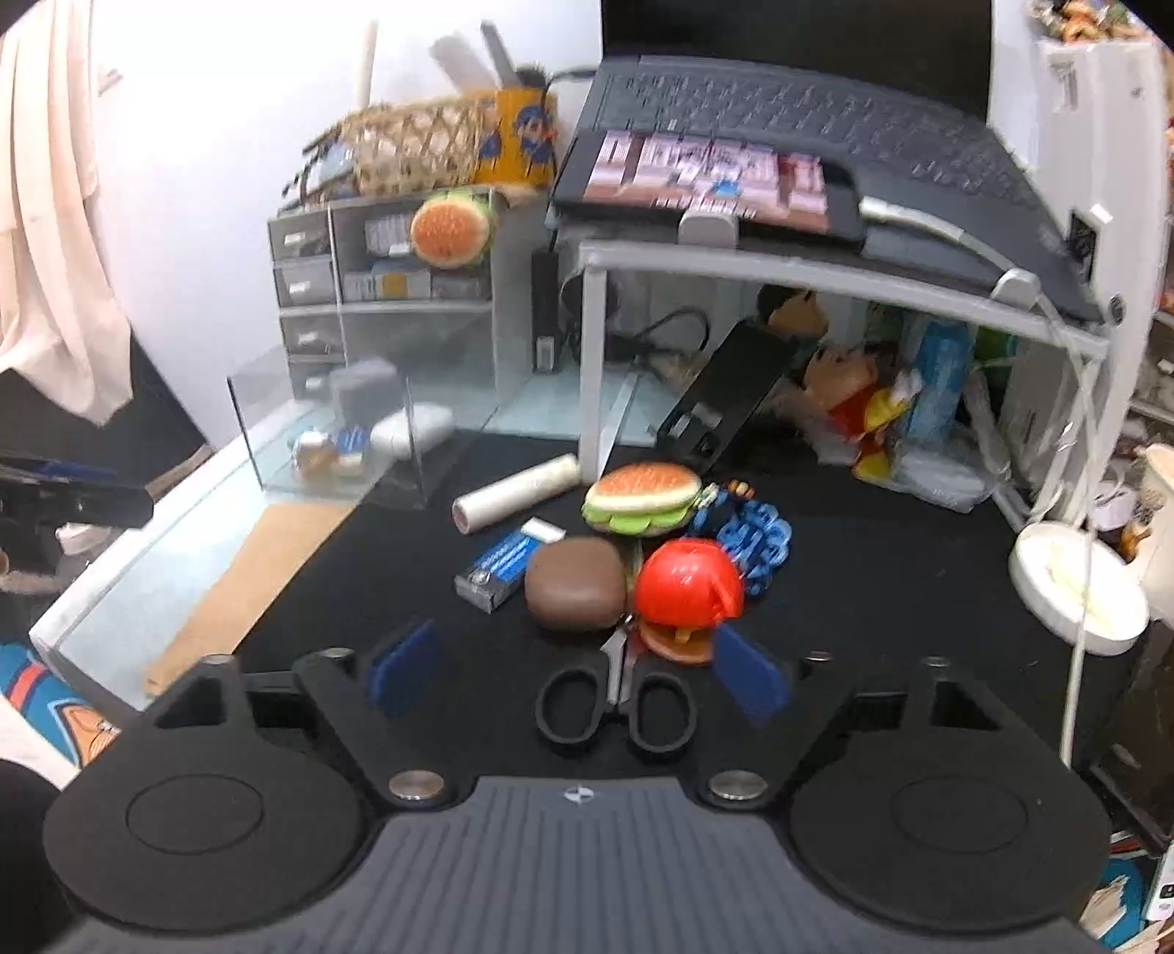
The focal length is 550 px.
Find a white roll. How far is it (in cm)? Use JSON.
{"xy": [517, 491], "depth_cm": 31.0}
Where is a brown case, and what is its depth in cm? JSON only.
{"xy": [577, 583], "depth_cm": 23.7}
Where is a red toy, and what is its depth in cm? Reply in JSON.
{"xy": [691, 588], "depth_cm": 21.5}
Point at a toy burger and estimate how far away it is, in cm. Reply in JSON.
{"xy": [641, 496], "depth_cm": 27.7}
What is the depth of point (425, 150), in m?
0.325
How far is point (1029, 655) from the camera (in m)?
0.205
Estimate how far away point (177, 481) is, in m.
0.694
